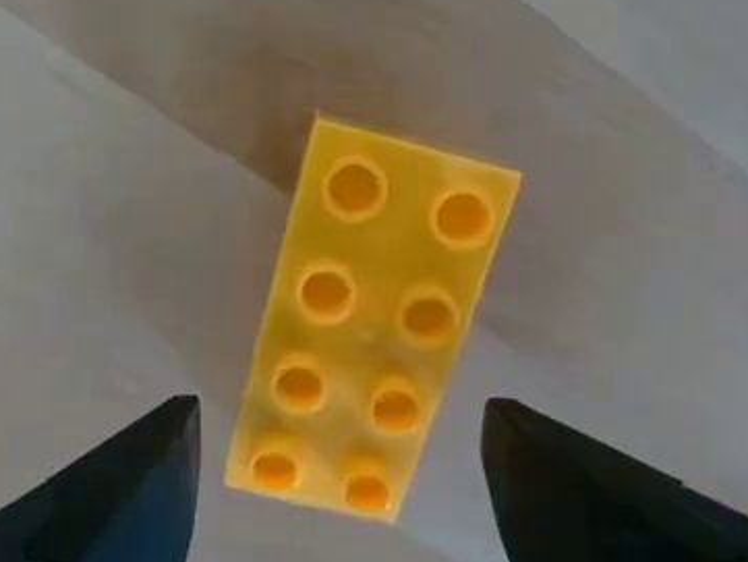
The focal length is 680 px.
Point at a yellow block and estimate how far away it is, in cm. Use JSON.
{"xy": [403, 206], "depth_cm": 10.5}
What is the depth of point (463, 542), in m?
0.146
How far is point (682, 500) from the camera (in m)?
0.070
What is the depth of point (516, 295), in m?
0.128
